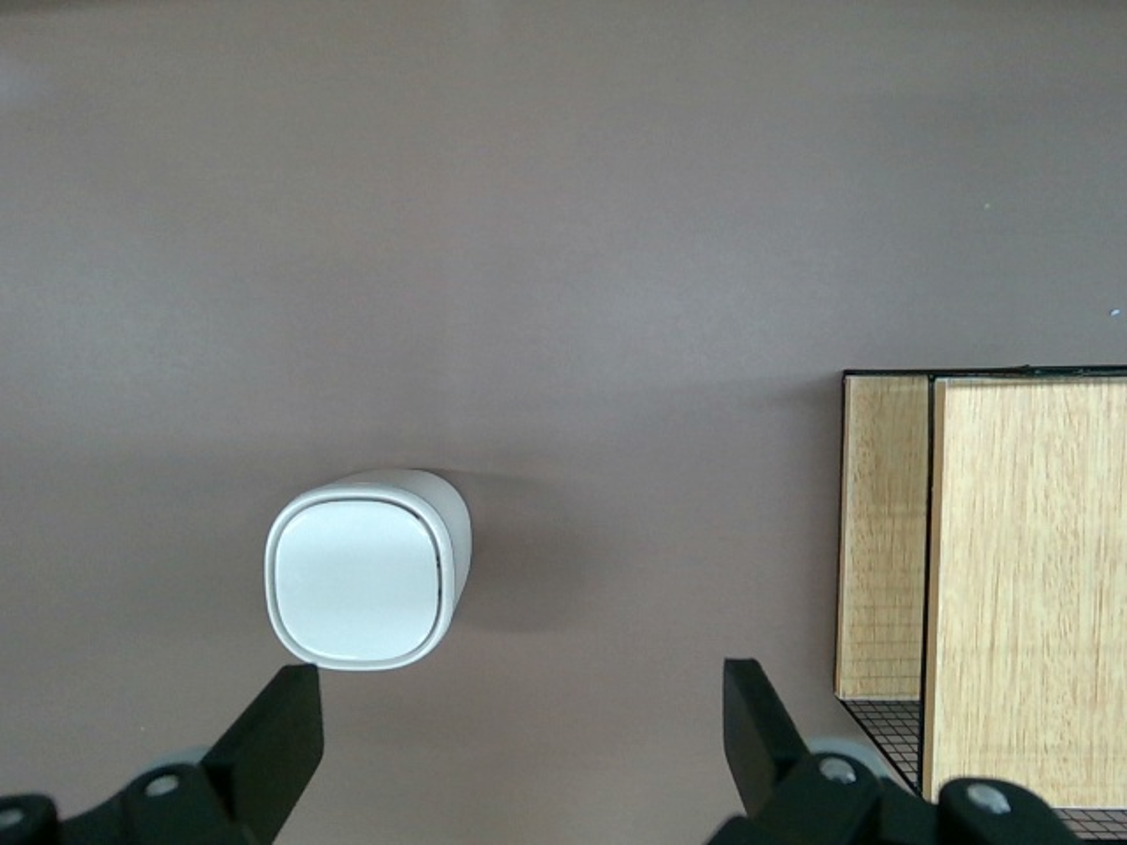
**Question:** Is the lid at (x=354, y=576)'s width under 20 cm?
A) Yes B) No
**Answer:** A)

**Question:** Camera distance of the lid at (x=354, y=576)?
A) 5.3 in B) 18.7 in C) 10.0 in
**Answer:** B)

